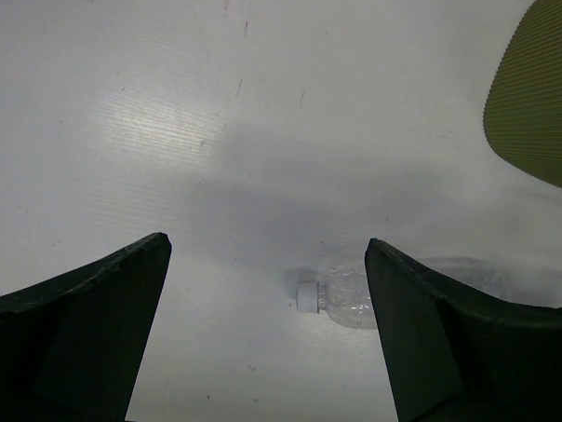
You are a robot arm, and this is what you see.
Operator: Check whether the bottle at (341,293) sits less than 0.1 m away from the jaw tips. Return a boolean.
Robot: false
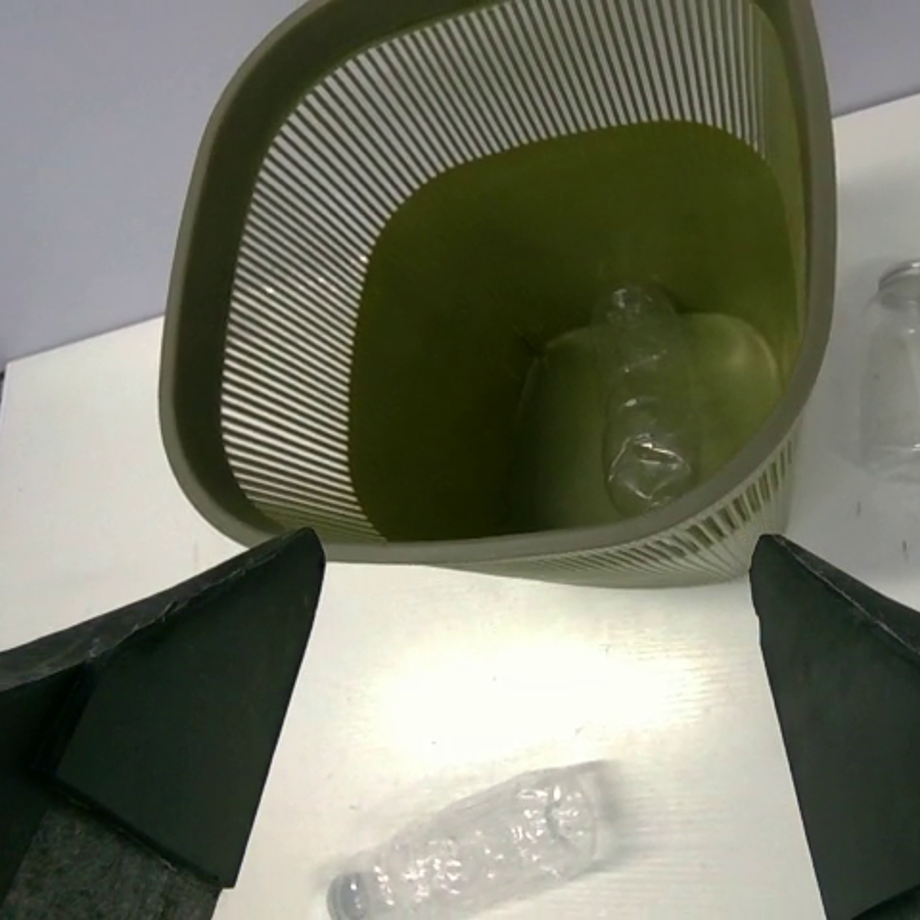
Operator: Check whether the bottle at (652,436) sits less than 0.7 m away from the jaw tips. Return a boolean.
Robot: true
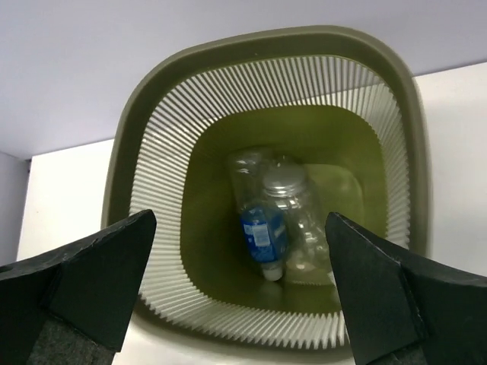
Operator: Check whether the blue-labelled bottle sits less than 0.19 m away from the jaw tips. Return a boolean.
Robot: false
